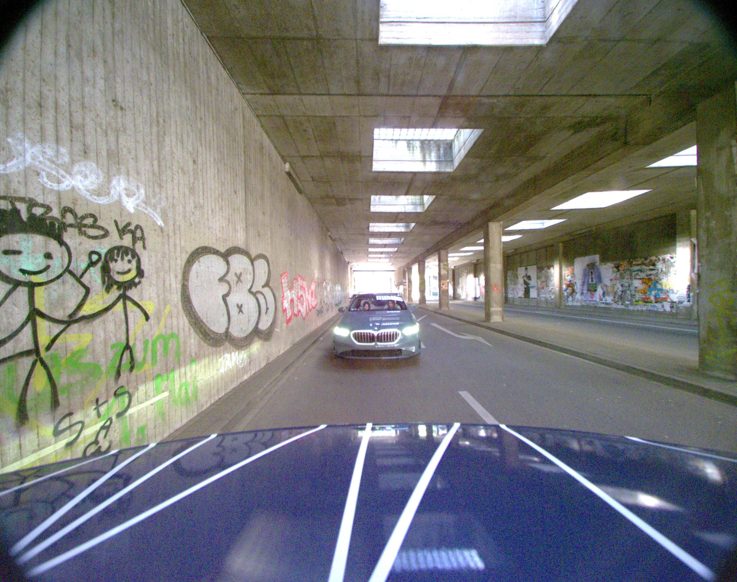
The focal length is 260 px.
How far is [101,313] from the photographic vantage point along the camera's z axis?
81.9 inches

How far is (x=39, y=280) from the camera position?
1693 mm

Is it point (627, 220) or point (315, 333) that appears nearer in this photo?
point (315, 333)

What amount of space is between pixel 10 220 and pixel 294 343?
614cm

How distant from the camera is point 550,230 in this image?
15.1m

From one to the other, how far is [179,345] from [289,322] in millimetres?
4109

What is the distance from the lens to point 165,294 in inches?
108

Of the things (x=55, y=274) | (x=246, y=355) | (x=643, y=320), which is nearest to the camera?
(x=55, y=274)

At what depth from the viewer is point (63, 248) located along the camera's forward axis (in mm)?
1820

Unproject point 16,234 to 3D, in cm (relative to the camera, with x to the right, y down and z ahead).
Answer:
(-216, -37, 158)

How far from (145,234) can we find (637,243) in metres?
18.5

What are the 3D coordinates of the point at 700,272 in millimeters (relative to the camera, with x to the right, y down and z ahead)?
(4898, -324, 3832)

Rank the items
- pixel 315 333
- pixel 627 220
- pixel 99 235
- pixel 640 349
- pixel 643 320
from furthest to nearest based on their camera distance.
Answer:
pixel 627 220 > pixel 643 320 > pixel 315 333 > pixel 640 349 > pixel 99 235

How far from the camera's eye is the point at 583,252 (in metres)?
15.9

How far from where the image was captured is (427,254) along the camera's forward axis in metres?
21.2

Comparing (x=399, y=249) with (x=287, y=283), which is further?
(x=399, y=249)

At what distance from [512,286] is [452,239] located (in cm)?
1254

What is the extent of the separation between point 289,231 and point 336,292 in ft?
34.6

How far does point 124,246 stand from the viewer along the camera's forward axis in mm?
2278

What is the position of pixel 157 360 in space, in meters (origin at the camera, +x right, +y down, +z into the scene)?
(-2.14, 0.67, 2.61)

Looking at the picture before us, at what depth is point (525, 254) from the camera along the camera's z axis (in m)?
21.8

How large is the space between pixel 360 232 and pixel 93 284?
13.0m
